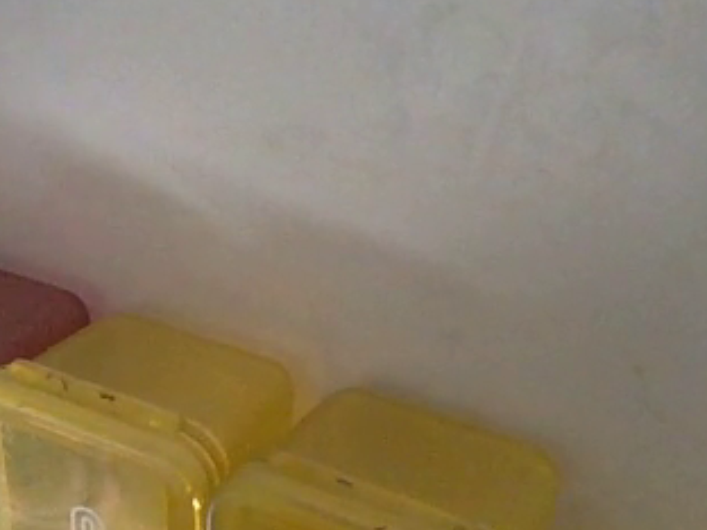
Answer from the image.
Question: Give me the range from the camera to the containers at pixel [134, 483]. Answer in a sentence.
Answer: The containers at pixel [134, 483] sits about 8.0 cm away.

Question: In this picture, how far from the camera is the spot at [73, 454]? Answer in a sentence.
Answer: Its depth is about 8.3 cm.

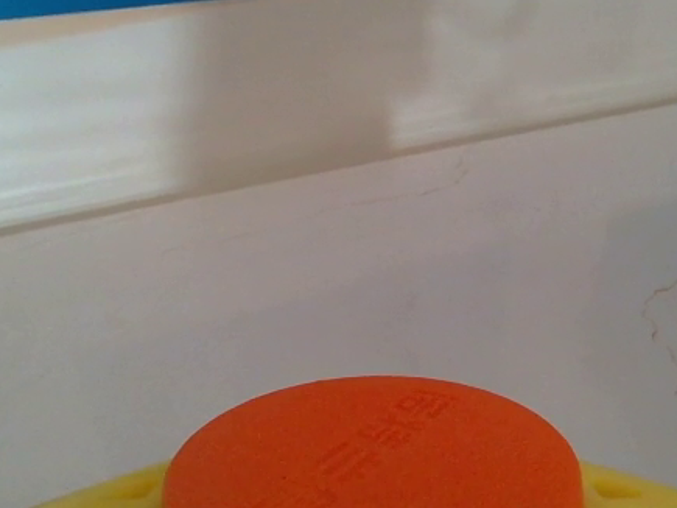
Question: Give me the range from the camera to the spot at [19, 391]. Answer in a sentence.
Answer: The spot at [19, 391] sits about 27.8 cm away.

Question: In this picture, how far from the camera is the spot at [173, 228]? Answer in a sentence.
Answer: Its depth is about 40.3 cm.

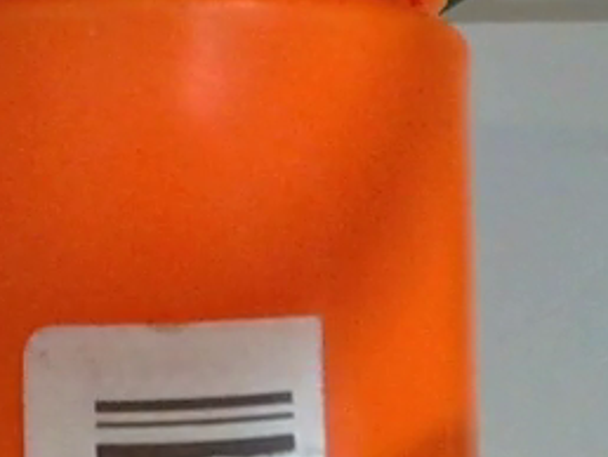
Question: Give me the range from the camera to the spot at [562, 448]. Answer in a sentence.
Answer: The spot at [562, 448] sits about 36.8 cm away.

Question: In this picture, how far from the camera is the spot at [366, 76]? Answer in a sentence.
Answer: Its depth is about 6.3 cm.

